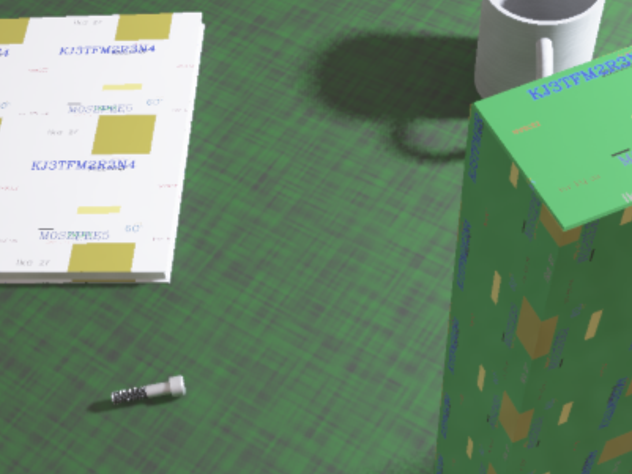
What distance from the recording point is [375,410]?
0.621 meters

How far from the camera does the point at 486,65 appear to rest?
0.742 metres

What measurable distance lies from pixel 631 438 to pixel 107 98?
18.06 inches

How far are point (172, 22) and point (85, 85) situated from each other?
0.293ft

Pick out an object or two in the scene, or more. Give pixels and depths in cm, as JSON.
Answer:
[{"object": "book", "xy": [71, 153], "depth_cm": 74.1}, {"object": "bolt", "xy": [152, 391], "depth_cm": 62.6}]

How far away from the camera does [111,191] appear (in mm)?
718

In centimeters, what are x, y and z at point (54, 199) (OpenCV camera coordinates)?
(-18.3, -2.7, 71.6)

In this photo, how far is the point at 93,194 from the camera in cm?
71.7

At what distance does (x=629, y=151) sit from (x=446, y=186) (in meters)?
0.388

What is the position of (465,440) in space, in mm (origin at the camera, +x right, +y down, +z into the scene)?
(72, 98, 502)

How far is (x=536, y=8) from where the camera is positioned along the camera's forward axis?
77.2 cm

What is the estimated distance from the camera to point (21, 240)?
2.284 feet

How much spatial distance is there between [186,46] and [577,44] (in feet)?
0.951

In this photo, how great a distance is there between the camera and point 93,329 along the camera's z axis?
2.184 feet

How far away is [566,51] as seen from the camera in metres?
0.705
